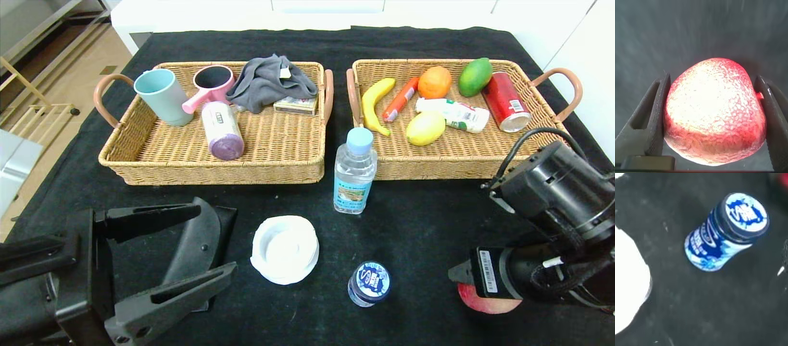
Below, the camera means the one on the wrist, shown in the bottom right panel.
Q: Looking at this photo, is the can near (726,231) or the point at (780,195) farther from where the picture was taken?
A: The farther one is the point at (780,195).
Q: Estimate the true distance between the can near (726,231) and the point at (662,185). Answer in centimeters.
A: Estimated: 11.6 centimeters.
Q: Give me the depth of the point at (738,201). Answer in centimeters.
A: The point at (738,201) sits about 29.8 centimeters away.
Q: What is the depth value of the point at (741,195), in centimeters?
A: Its depth is about 30.3 centimeters.
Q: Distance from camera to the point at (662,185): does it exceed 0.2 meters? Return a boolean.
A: True
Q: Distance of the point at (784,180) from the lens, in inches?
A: Its depth is about 15.6 inches.
